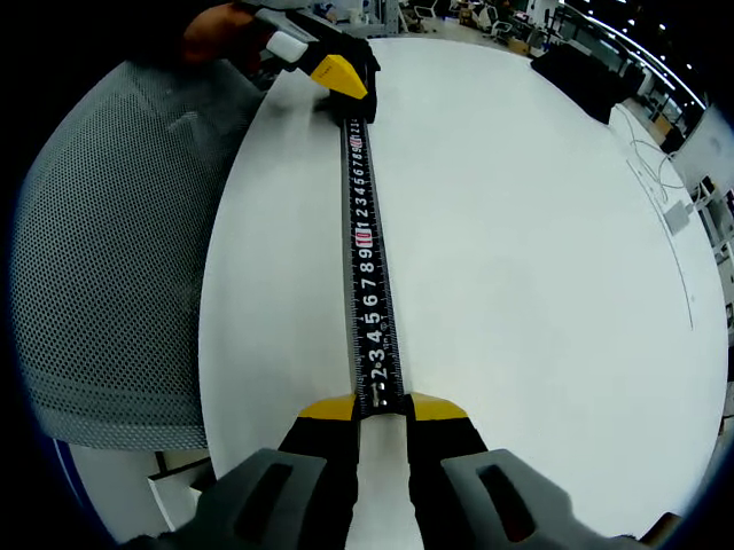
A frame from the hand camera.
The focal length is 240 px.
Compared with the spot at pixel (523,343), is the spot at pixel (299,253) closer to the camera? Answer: no
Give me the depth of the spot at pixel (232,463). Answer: 110mm
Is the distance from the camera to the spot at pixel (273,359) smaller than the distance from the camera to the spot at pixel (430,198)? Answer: yes
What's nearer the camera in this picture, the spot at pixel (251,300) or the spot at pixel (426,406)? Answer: the spot at pixel (426,406)
